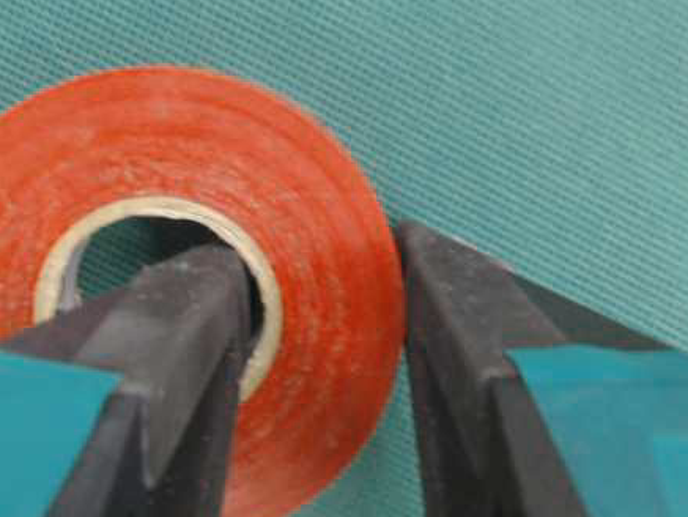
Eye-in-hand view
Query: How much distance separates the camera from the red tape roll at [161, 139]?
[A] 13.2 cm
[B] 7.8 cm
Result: A
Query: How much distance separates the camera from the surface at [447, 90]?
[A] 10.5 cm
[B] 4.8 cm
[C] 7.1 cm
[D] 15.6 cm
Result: D
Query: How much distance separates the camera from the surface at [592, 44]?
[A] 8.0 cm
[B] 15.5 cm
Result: B
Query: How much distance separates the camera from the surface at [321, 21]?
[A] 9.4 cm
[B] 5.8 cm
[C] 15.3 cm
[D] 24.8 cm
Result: C
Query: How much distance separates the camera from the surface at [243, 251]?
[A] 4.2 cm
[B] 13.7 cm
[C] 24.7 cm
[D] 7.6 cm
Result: B
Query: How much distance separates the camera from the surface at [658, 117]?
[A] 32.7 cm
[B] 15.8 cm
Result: B
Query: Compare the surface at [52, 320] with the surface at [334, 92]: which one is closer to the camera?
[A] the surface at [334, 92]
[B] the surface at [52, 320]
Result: B
